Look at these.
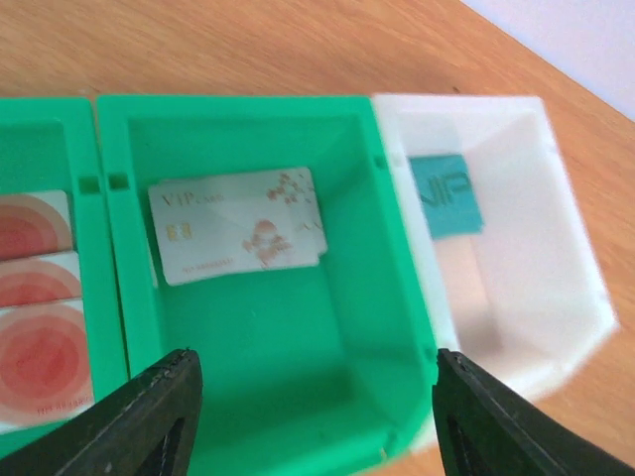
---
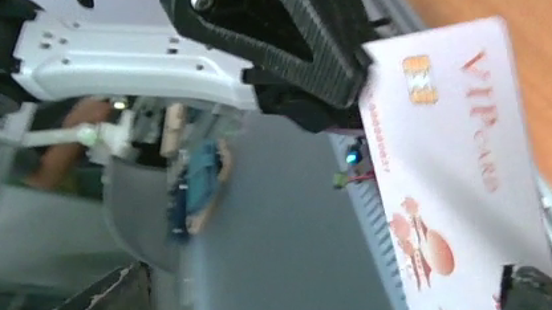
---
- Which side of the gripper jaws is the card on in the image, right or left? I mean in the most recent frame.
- right
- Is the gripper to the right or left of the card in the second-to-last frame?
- right
